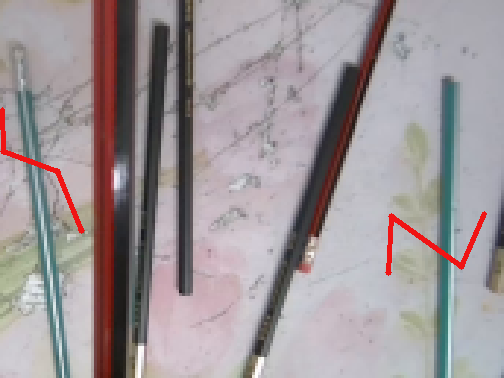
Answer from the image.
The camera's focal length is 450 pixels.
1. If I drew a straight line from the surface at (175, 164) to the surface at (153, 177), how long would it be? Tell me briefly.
15 mm
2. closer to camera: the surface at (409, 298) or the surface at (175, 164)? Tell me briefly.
Pretty sure it's the surface at (175, 164).
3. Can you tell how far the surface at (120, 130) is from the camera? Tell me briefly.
67 mm.
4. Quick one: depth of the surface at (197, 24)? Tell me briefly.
234 mm or so.
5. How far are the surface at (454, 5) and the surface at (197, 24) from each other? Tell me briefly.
My estimate is 146 mm.
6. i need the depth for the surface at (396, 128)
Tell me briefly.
Around 289 mm.
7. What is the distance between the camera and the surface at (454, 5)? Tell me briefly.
The camera is 294 mm from the surface at (454, 5).
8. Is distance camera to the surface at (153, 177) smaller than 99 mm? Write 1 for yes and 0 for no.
0
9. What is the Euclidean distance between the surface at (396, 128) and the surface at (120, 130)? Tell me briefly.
Approximately 243 mm.
